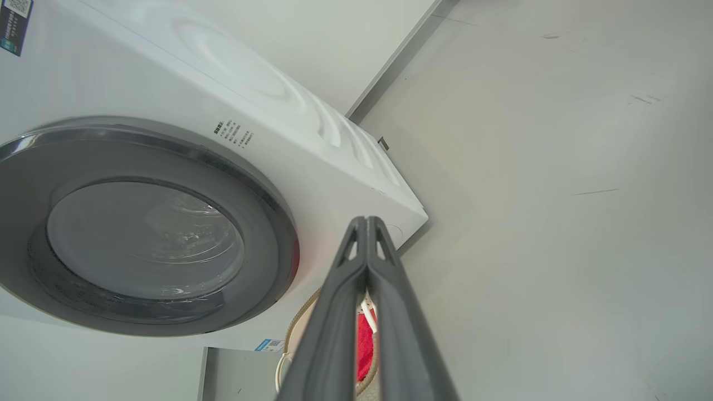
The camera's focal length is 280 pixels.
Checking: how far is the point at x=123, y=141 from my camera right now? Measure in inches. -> From where the picture was taken, the point at x=123, y=141 is about 11.9 in away.
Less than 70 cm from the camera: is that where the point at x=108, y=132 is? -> Yes
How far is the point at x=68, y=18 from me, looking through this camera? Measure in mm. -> The z-distance from the camera to the point at x=68, y=18 is 242 mm.
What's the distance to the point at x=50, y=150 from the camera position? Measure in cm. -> The distance from the camera to the point at x=50, y=150 is 29.3 cm.
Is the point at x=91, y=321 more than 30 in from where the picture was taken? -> No
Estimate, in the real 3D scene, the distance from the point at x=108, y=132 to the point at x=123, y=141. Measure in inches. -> The distance of the point at x=108, y=132 from the point at x=123, y=141 is about 0.6 in.
